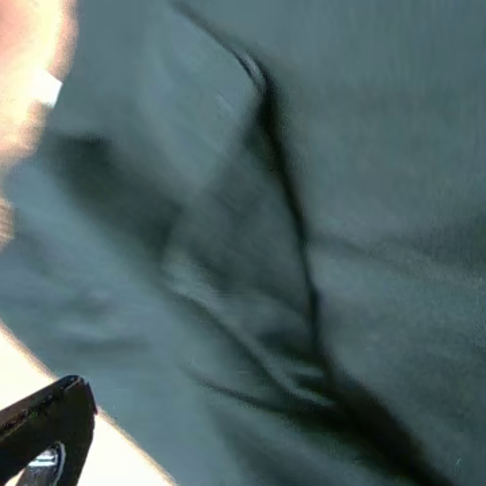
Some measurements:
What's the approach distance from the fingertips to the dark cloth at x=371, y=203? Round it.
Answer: The forward offset of the dark cloth at x=371, y=203 from the gripper's fingertips along the approach axis is 9cm.
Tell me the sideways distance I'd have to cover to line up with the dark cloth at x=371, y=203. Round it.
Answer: For the fingers to line up with the dark cloth at x=371, y=203, the hand should shift 3cm to the right.
